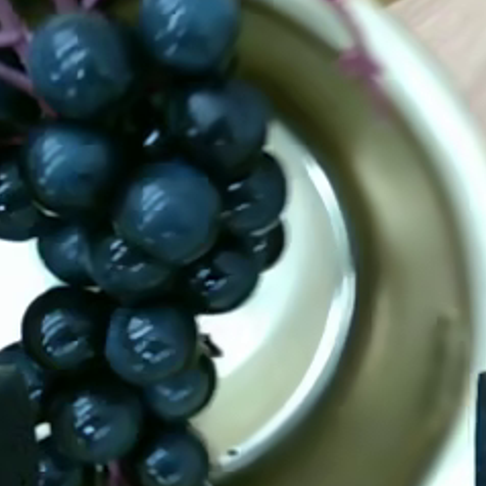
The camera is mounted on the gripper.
Q: Check the length of the grapes at [125, 282]. Answer in centimeters. Leave out the unit.
A: 1.6
